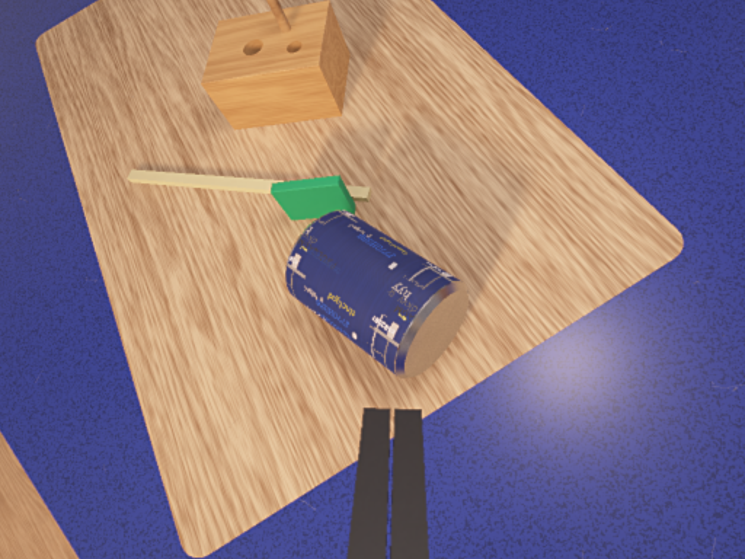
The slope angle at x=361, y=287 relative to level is 15 deg.
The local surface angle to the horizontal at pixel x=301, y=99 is 90 deg.
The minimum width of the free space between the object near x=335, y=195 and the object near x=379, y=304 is 3.1 cm.
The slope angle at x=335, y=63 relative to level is 90 deg.
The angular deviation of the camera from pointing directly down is 31 deg.
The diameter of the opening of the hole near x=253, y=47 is 2.0 cm.
